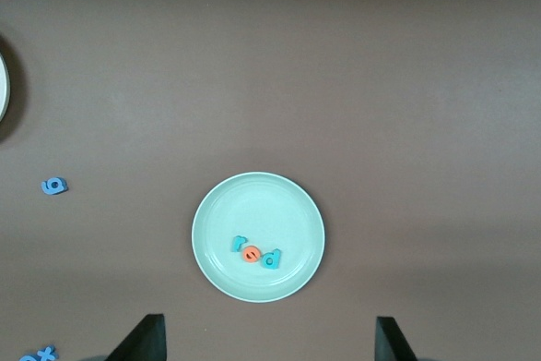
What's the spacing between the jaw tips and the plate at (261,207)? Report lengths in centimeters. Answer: Approximately 38.7 cm.
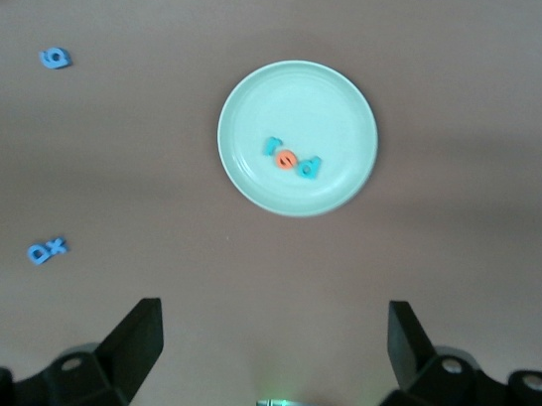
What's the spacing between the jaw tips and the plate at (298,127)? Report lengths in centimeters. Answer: Approximately 34.8 cm.
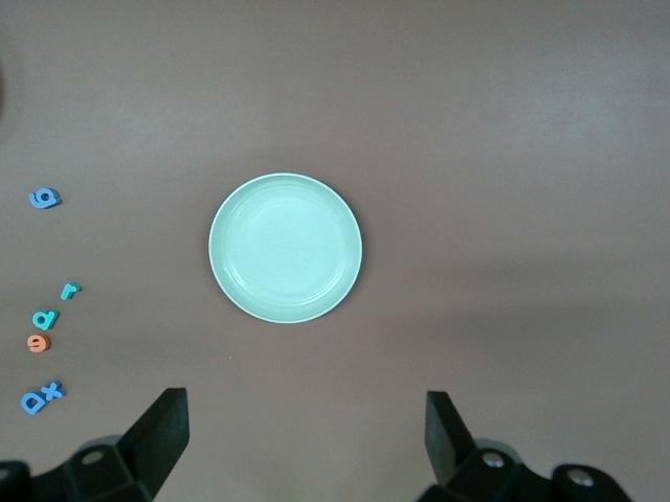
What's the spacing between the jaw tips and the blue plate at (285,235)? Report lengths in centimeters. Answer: Approximately 39.2 cm.
